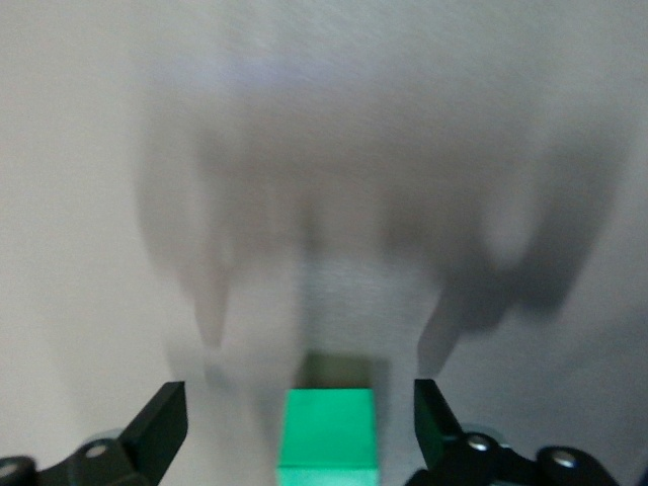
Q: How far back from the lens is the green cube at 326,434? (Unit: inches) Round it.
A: 5 inches
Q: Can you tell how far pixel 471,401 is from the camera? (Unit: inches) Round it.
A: 6 inches
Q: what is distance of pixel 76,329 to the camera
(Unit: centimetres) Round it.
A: 17 centimetres
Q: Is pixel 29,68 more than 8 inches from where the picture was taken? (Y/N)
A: N
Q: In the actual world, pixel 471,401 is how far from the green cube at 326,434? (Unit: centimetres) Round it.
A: 6 centimetres
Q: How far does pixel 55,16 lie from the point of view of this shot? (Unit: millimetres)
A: 116 millimetres
